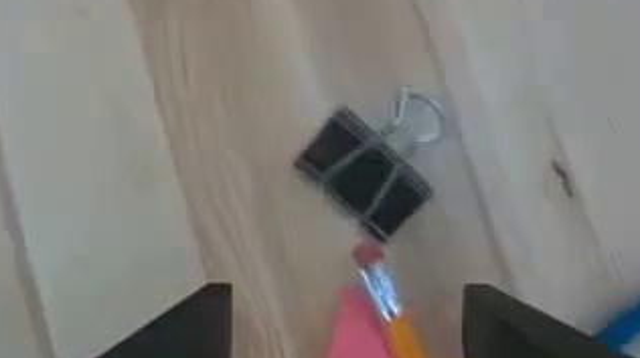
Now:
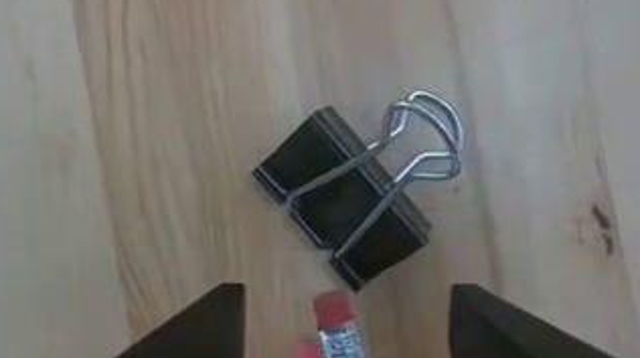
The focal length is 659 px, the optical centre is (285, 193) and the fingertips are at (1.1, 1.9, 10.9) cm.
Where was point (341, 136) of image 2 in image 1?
[356, 128]
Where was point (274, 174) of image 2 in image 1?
[310, 162]
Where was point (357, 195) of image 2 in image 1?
[374, 169]
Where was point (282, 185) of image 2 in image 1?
[317, 168]
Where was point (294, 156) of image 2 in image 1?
[323, 147]
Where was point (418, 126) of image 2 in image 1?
[413, 114]
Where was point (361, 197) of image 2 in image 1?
[377, 170]
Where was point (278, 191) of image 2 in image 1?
[315, 173]
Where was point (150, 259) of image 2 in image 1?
[222, 238]
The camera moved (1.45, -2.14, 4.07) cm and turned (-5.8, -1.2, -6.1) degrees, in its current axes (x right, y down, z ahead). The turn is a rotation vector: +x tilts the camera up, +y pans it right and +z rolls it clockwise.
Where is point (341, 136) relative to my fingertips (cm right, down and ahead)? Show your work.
Match in image 1: (356, 128)
Lens distortion: small
Without the rotation = (356, 128) rotated by (5.8, 1.2, 6.1) degrees = (381, 68)
Parallax in y = 68 - 136 = -68 px
Pixels from centre = 68 - 193 = -125 px
Depth = (focal length * move down - pixels from centre * move ahead) / parallax = (659 * (-2.14) - (-125) * 4.07) / (-68) = (-1410.26 - (-508.75)) / (-68) = -901.51 / (-68) = 13.3 cm
Right of the camera = (x - centre x) * depth / focal length = (341 - 285) * 13.3 / 659 = 1.1 cm
Down from the camera = (y - centre y) * depth / focal length = (136 - 193) * 13.3 / 659 = -1.2 cm
From the fingertips = (right, down, depth) - fingertips = (1.1, -1.2, 13.3) - (1.1, 1.9, 10.9) = (0.0, -3.1, 2.4) cm
Between the fingers? no
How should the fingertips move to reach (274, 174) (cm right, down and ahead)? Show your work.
Match in image 1: (310, 162)
Lens distortion: small
Without the rotation = (310, 162) rotated by (5.8, 1.2, 6.1) degrees = (331, 98)
Parallax in y = 98 - 174 = -76 px
Pixels from centre = 98 - 193 = -95 px
Depth = (focal length * move down - pixels from centre * move ahead) / parallax = (659 * (-2.14) - (-95) * 4.07) / (-76) = (-1410.26 - (-386.65)) / (-76) = -1023.61 / (-76) = 13.5 cm
Right of the camera = (x - centre x) * depth / focal length = (274 - 285) * 13.5 / 659 = -0.2 cm
Down from the camera = (y - centre y) * depth / focal length = (174 - 193) * 13.5 / 659 = -0.4 cm
From the fingertips = (right, down, depth) - fingertips = (-0.2, -0.4, 13.5) - (1.1, 1.9, 10.9) = (-1.3, -2.3, 2.6) cm
Between the fingers? no
